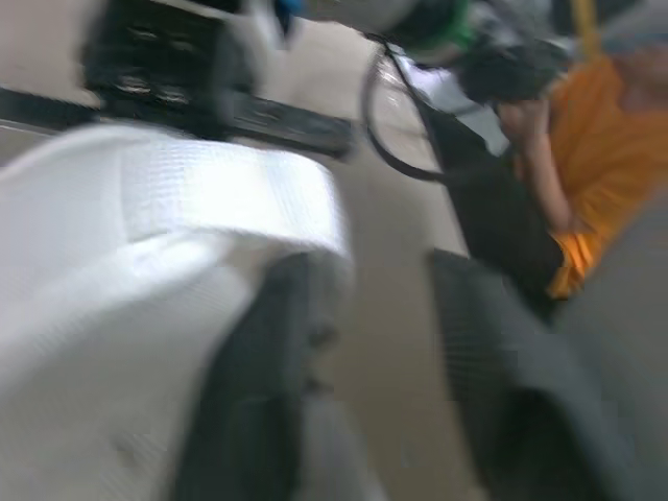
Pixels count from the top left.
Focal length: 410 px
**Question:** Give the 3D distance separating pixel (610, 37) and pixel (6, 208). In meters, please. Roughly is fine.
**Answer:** Around 0.31 m.

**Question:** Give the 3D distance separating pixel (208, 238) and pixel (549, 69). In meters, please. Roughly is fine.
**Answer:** Around 0.27 m.

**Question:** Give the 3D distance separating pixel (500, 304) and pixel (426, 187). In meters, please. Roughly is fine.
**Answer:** Around 0.23 m.

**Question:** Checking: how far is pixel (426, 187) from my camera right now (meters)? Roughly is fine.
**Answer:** About 0.29 m from the camera.

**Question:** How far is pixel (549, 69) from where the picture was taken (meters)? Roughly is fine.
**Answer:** It's roughly 0.26 m from the lens.

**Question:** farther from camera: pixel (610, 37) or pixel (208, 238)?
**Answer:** Looks like pixel (610, 37).

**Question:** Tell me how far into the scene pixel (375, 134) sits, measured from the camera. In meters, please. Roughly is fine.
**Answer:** Roughly 0.30 m.

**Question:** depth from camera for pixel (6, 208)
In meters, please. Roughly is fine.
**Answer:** 0.08 m.

